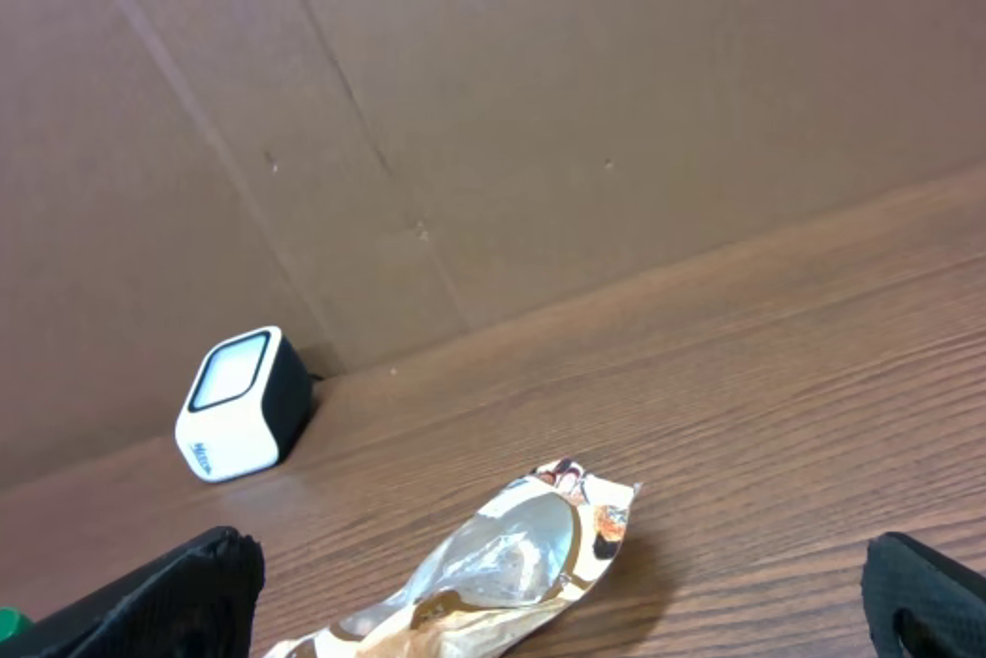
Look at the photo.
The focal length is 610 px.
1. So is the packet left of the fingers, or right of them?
Left
